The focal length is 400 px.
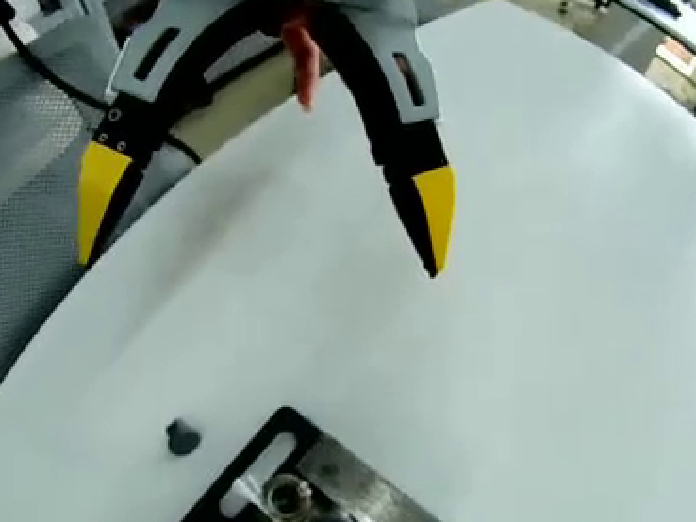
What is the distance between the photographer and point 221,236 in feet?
0.83

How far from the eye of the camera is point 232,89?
4.809 feet

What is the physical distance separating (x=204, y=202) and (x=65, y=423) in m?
0.18

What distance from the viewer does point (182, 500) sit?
6.68 inches

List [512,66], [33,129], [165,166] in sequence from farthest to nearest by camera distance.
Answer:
[512,66] > [165,166] > [33,129]

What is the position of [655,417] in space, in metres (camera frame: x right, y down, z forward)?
(0.211, 0.091, 0.196)

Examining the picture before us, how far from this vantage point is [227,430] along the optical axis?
0.19 meters

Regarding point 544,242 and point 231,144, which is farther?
point 231,144

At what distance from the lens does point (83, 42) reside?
199mm

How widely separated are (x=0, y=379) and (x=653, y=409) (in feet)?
1.60

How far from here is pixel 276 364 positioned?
0.21 metres

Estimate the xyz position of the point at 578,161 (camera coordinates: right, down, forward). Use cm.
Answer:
(20.4, -9.9, 31.0)

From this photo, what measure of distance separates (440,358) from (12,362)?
318mm

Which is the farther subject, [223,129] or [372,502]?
[223,129]

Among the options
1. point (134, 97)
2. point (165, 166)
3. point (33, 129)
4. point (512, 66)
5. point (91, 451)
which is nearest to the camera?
point (134, 97)

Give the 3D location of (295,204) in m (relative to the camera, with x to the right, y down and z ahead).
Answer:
(-0.035, -0.039, 0.268)

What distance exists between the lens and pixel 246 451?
0.18 meters

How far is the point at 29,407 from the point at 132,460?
95 millimetres

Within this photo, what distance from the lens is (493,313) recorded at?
9.06 inches

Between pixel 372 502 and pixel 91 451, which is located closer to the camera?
pixel 372 502

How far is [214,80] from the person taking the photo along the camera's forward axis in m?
1.39

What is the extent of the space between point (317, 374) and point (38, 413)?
189mm

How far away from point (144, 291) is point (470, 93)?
325 millimetres
